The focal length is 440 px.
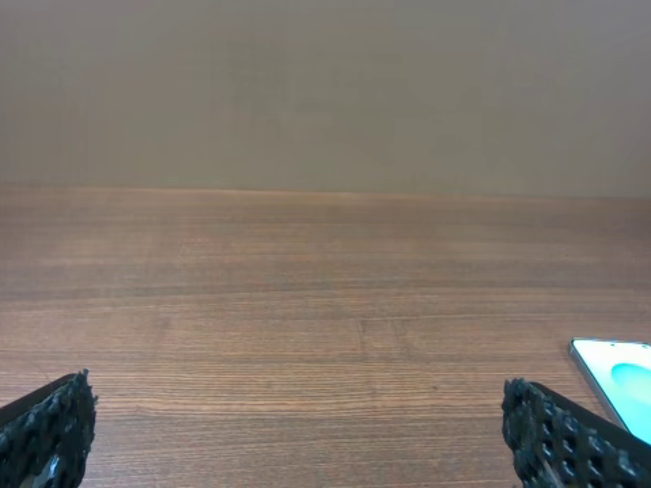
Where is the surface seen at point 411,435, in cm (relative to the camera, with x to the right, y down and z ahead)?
(5.7, 12.7, 29.2)

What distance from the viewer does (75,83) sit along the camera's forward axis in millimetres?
536

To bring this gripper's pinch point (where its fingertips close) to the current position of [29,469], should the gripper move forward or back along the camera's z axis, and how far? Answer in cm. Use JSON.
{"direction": "back", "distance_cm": 2.1}

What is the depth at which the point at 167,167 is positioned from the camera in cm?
60.1

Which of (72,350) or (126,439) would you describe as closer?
(126,439)

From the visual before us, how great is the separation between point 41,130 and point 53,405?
1.997 feet

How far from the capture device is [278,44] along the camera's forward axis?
536mm

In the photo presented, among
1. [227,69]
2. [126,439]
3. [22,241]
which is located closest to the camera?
[126,439]

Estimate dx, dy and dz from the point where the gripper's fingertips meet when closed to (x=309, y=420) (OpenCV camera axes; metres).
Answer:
(-0.006, 0.085, 0.200)

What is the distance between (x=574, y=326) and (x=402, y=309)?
0.512 feet

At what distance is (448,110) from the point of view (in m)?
0.60

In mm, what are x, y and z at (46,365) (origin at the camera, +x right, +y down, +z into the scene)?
(-209, 91, 319)

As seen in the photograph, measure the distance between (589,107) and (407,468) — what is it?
56.4cm

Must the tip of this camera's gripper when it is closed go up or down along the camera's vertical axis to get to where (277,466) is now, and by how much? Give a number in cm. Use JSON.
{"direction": "down", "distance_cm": 10.2}

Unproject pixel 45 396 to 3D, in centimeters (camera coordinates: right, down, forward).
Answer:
(-5.1, 2.8, 7.7)

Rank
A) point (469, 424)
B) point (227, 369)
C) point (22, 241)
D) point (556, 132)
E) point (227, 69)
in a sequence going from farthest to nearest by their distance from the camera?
point (556, 132)
point (227, 69)
point (22, 241)
point (227, 369)
point (469, 424)

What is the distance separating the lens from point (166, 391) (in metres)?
0.31

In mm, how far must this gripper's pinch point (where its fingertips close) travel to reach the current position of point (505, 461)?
242

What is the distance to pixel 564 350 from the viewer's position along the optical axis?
37.5 cm

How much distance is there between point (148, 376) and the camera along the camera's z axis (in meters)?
0.32

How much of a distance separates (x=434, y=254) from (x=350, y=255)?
9.7 cm

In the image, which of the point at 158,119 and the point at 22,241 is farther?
the point at 158,119

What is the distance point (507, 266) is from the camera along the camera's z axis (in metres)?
0.49

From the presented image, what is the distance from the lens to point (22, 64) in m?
0.52

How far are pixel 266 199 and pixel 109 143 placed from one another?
224 mm

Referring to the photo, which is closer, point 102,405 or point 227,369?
point 102,405

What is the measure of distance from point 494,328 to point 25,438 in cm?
38.2
